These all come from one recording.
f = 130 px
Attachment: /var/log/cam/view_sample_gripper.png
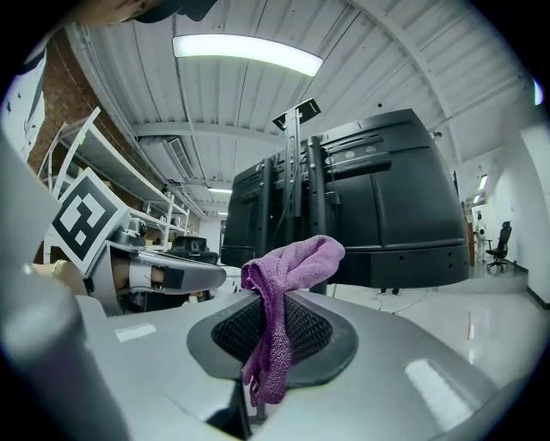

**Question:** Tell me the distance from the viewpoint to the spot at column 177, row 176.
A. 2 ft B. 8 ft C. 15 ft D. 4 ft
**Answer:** B.

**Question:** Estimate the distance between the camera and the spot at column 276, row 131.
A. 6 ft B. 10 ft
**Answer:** A.

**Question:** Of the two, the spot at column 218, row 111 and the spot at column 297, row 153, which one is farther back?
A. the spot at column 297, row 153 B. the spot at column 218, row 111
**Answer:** B.

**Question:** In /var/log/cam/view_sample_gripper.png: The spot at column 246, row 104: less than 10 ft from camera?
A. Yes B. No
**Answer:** A.

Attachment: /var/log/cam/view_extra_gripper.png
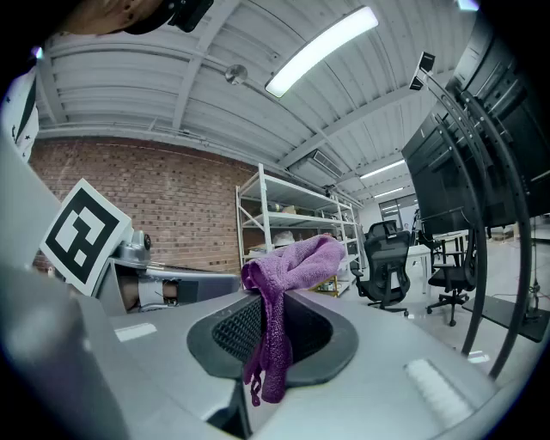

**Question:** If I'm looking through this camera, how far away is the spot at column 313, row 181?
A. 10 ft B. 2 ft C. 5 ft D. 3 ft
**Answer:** A.

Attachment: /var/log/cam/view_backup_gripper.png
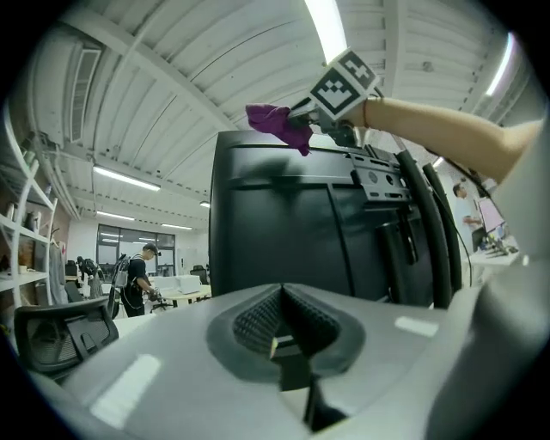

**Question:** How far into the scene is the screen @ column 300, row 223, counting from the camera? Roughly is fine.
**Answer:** 1 ft.

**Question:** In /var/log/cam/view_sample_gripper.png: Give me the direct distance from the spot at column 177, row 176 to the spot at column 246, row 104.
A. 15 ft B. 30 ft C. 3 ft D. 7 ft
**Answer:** D.

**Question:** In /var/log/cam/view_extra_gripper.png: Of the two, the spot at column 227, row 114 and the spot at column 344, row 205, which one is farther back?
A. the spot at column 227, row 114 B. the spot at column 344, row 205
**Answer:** B.

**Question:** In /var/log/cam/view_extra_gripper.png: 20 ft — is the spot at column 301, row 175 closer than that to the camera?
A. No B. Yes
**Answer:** B.

